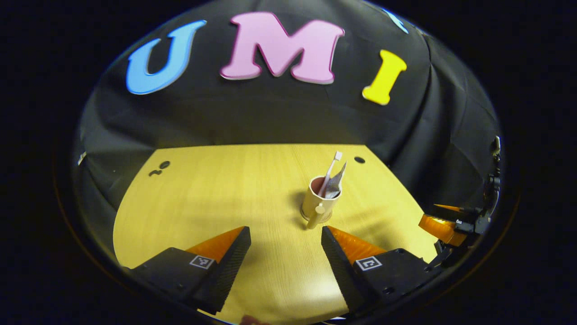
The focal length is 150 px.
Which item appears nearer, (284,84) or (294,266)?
(294,266)

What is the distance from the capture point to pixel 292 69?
345 millimetres

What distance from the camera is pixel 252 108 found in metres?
0.436

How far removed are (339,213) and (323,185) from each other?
0.117 m

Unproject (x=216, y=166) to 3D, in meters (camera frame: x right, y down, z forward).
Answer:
(-0.244, 0.003, 0.449)

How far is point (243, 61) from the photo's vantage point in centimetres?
29.7

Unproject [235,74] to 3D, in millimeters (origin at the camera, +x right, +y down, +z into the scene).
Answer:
(-157, -306, 326)

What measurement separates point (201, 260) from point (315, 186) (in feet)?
0.969

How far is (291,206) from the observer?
363mm

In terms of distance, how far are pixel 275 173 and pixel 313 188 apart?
16.8 centimetres

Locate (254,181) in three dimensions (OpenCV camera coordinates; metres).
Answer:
(-0.101, 0.052, 0.423)

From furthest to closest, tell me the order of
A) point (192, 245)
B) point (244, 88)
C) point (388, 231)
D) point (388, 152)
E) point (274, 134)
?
point (388, 152) > point (274, 134) > point (244, 88) > point (388, 231) > point (192, 245)

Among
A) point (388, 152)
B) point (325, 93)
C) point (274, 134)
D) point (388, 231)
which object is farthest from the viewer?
point (388, 152)

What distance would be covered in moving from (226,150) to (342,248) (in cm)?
54.5

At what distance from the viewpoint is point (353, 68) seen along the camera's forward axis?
1.150 ft

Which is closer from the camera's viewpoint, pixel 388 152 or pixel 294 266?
pixel 294 266

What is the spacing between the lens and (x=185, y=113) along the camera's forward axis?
1.253 ft

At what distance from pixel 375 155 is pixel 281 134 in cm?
57.3

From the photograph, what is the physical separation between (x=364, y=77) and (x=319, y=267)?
0.664 metres

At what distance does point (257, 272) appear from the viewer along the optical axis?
0.682 feet

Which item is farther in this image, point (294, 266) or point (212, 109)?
point (212, 109)

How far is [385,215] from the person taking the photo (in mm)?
353

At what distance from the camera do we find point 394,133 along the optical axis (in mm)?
615
